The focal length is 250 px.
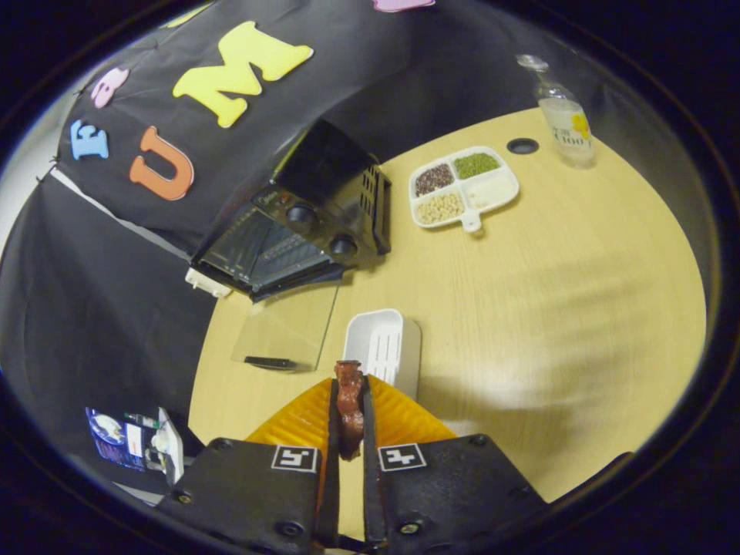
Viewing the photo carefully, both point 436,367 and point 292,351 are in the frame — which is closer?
point 436,367

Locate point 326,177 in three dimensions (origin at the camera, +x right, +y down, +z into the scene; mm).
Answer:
(-54, -147, 291)

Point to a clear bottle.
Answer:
(566, 115)

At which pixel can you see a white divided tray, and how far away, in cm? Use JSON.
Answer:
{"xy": [464, 189], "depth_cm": 31.7}

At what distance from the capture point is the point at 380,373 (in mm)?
248

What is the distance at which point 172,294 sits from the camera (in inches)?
29.78

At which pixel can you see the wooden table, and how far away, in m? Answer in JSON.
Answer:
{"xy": [544, 324], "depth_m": 0.182}

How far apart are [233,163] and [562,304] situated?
80.8 centimetres

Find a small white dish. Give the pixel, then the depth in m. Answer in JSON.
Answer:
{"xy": [383, 348], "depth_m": 0.263}

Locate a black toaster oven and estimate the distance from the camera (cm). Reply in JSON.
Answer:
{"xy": [307, 219], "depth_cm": 26.1}

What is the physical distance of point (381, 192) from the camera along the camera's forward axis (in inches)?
16.02

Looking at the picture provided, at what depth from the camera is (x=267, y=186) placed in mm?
227

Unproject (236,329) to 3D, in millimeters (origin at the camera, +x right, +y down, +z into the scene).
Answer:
(-353, 159, 578)

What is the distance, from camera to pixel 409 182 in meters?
0.409

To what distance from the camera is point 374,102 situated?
1.424 ft

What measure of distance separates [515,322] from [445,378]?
92 millimetres

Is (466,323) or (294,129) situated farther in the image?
(294,129)

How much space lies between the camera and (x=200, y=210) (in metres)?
0.699

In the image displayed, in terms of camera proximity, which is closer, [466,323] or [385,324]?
[466,323]

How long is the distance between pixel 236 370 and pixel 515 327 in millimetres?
546

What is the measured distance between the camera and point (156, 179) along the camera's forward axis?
1.828ft

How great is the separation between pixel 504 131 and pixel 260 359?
0.672 m
